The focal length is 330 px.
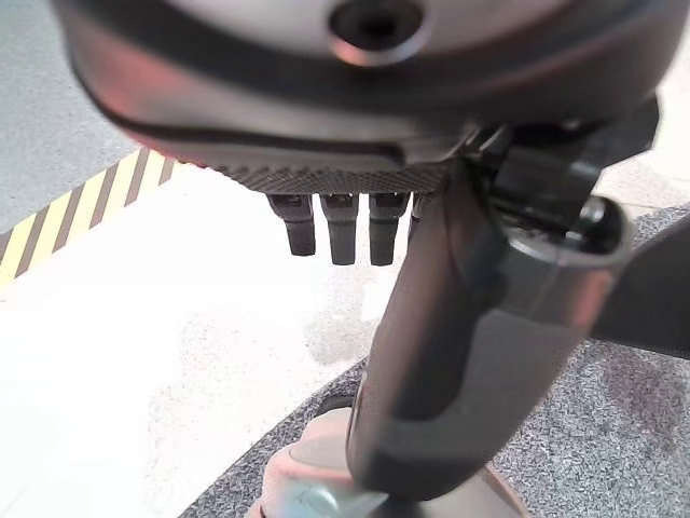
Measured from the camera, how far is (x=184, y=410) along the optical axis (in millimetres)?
440

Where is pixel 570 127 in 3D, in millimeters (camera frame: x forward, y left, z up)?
(53, -34, 24)

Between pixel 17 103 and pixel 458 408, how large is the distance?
0.800 m

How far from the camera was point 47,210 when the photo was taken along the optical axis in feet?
1.654

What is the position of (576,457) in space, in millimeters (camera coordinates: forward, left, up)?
(445, -291, -248)

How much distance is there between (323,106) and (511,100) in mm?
28

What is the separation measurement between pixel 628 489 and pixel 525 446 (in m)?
0.152

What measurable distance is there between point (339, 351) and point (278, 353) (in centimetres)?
8.7

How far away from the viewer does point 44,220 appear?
1.648ft

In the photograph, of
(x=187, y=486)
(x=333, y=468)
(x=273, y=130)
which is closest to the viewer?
(x=273, y=130)

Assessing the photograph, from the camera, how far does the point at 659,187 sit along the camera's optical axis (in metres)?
0.553

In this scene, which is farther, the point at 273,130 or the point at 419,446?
the point at 419,446

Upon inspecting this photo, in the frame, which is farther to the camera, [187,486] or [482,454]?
[187,486]

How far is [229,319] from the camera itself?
18.84 inches

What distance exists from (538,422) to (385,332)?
1.576ft

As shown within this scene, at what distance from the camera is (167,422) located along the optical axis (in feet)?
1.418

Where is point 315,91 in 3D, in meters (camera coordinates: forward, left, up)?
(0.048, 0.007, 0.027)

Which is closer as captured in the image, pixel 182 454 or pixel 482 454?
pixel 482 454

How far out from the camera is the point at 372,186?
8.8 centimetres

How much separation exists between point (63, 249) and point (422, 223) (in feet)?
2.034

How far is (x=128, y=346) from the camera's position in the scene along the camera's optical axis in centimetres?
46.1

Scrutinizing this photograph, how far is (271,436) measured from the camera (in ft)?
1.430

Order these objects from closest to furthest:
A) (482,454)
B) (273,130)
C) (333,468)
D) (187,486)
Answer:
(273,130) < (482,454) < (333,468) < (187,486)
